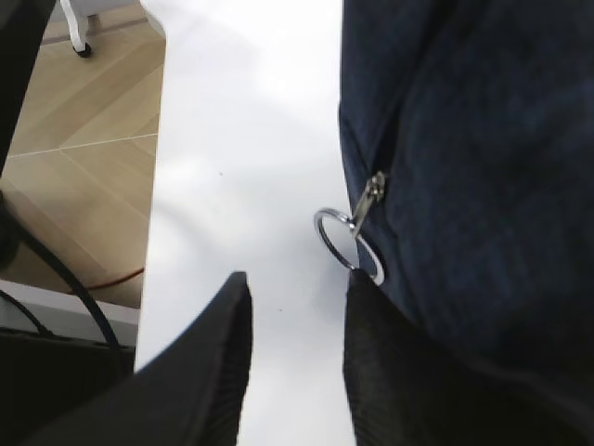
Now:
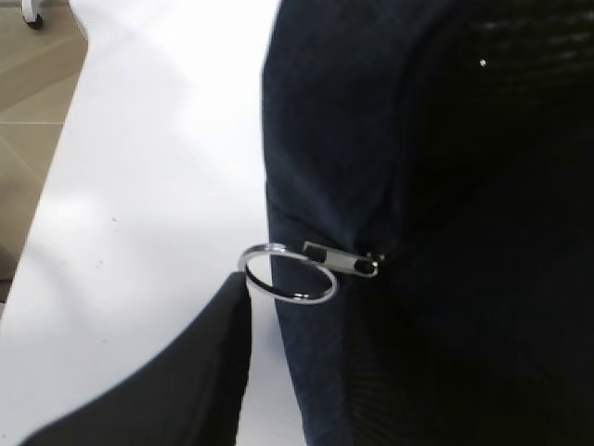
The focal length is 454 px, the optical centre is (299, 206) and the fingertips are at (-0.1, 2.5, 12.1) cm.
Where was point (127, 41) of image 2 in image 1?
[196, 27]
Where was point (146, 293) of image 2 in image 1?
[259, 228]
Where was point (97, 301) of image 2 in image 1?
[221, 239]
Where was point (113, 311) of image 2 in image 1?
[236, 245]
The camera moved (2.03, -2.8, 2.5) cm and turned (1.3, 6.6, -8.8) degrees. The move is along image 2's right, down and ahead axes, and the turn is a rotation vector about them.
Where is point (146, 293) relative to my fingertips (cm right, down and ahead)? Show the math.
Match in image 1: (259, 228)
Lens distortion: small
With the camera's turn undone = (259, 228) rotated by (-1.3, -6.6, 8.8) degrees = (202, 228)
Parallax in y = 228 - 293 = -65 px
Pixels from centre = 228 - 206 = 22 px
Depth = (focal length × move down - pixels from centre × move ahead) / parallax = (454 × (-2.8) - 22 × 2.5) / (-65) = (-1271.2 - 55) / (-65) = -1326.2 / (-65) = 20.4 cm
Right of the camera = (x - centre x) × depth / focal length = (146 - 299) × 20.4 / 454 = -6.9 cm
Down from the camera = (y - centre y) × depth / focal length = (293 - 206) × 20.4 / 454 = 3.9 cm
Offset = (right, down, depth) - fingertips = (-6.9, 3.9, 20.4) - (-0.1, 2.5, 12.1) = (-6.8, 1.4, 8.3) cm
Would closing now pinch that exact spot? no
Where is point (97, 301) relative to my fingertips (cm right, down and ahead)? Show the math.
Match in image 1: (221, 239)
Lens distortion: small
With the camera's turn undone = (221, 239) rotated by (-1.3, -6.6, 8.8) degrees = (161, 234)
Parallax in y = 234 - 301 = -67 px
Pixels from centre = 234 - 206 = 28 px
Depth = (focal length × move down - pixels from centre × move ahead) / parallax = (454 × (-2.8) - 28 × 2.5) / (-67) = (-1271.2 - 70) / (-67) = -1341.2 / (-67) = 20.0 cm
Right of the camera = (x - centre x) × depth / focal length = (97 - 299) × 20.0 / 454 = -8.9 cm
Down from the camera = (y - centre y) × depth / focal length = (301 - 206) × 20.0 / 454 = 4.2 cm
Offset = (right, down, depth) - fingertips = (-8.9, 4.2, 20.0) - (-0.1, 2.5, 12.1) = (-8.8, 1.7, 7.9) cm
Would closing now pinch that exact spot? no
